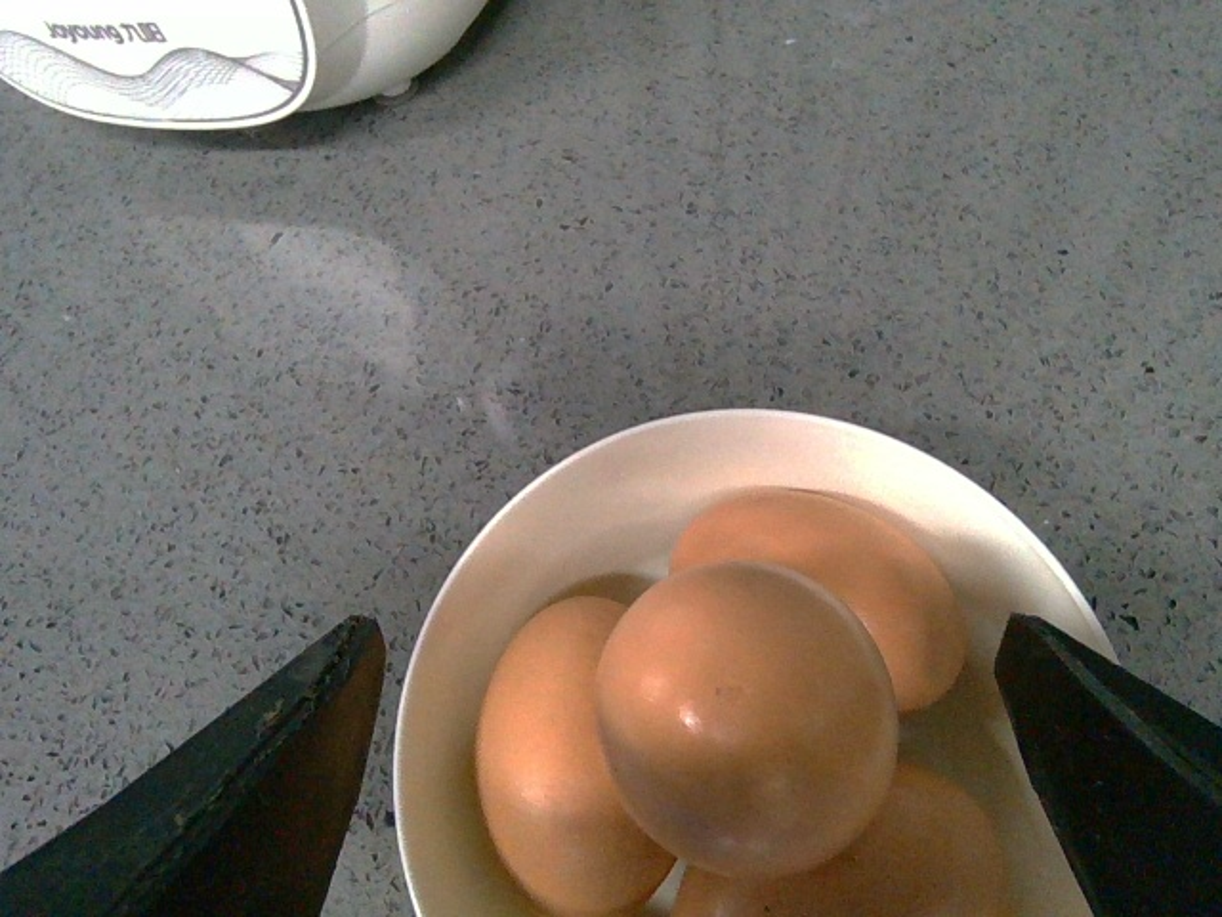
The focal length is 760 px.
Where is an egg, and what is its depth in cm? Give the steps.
Position in the image: (749, 725)
Edges: (709, 566), (786, 872)
Size in pixels = sqrt((786 - 709)^2 + (872 - 566)^2) = 316 px
Physical size ≈ 3.8 cm
Depth = focal length * physical size / size in pixels = 760 * 3.8 / 316 = 9.1 cm
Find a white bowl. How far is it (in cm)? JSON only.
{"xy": [596, 526], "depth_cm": 15.4}
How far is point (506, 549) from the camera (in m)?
0.14
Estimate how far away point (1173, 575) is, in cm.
16.7
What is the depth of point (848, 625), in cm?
9.6
